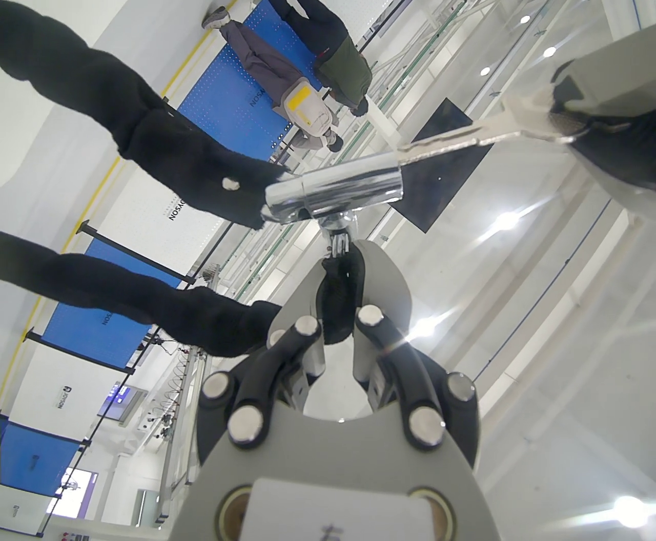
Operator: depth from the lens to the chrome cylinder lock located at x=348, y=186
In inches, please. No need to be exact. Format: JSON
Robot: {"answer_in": 4}
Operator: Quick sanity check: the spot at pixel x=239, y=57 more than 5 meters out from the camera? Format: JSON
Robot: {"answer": false}
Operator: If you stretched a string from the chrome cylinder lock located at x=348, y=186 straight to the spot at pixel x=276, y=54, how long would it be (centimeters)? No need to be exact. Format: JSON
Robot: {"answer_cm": 267}
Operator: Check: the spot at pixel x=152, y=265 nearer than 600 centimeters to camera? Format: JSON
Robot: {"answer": true}
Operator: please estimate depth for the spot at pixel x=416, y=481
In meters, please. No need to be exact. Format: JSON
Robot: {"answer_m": 0.05}
